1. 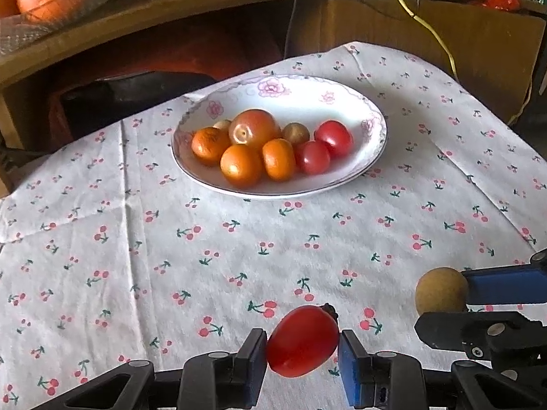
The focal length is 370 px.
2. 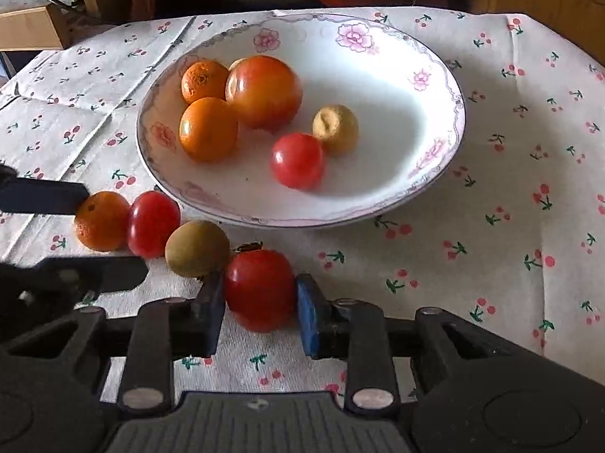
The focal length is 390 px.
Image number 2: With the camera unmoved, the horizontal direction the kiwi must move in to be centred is right.
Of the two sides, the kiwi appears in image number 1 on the right.
